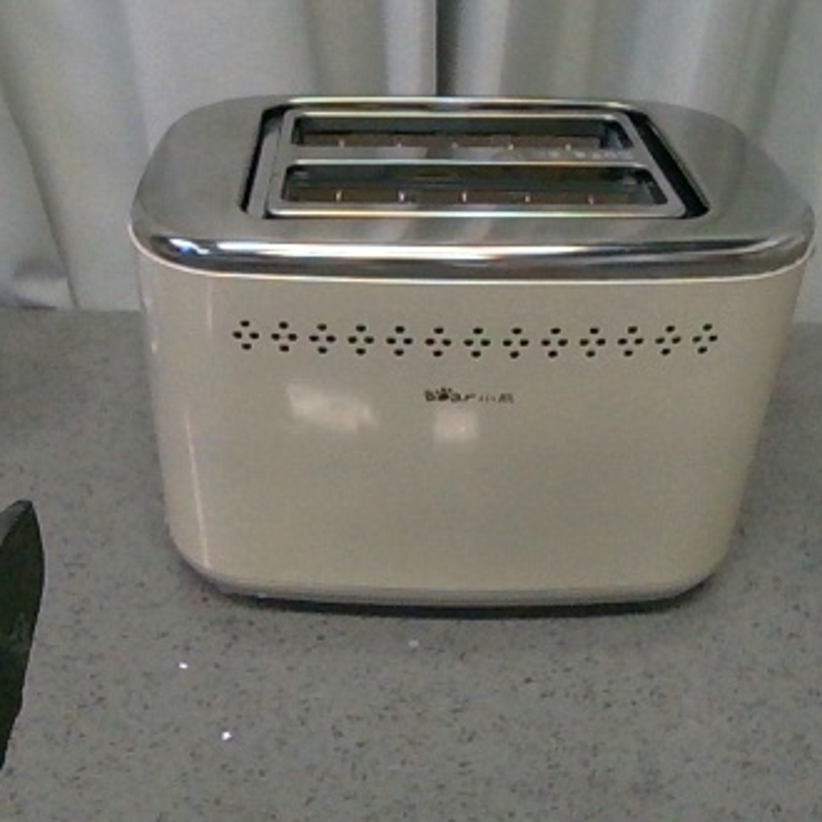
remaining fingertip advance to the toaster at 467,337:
21.5 centimetres
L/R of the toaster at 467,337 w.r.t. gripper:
Right
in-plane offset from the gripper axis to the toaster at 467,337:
Right: 3.2 centimetres, then down: 11.1 centimetres
